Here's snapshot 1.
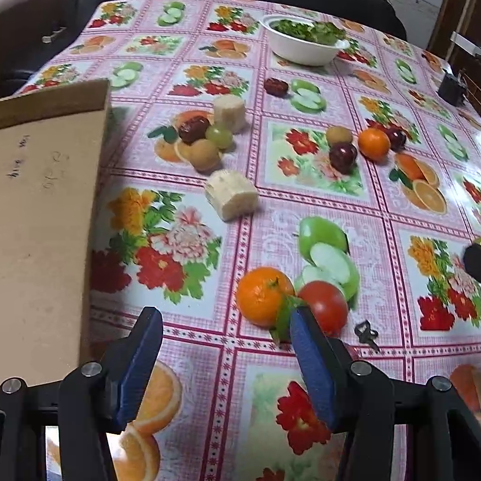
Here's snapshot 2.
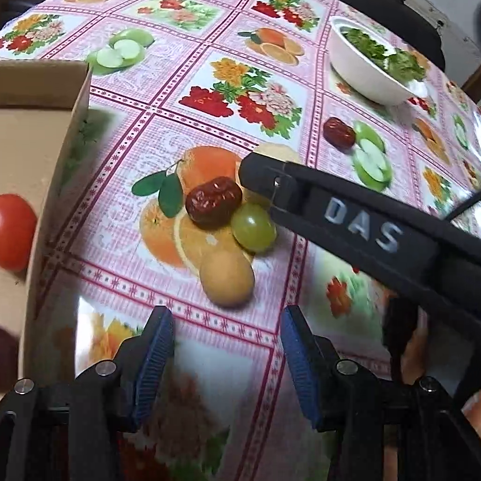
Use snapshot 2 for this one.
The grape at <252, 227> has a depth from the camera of 0.148 meters.
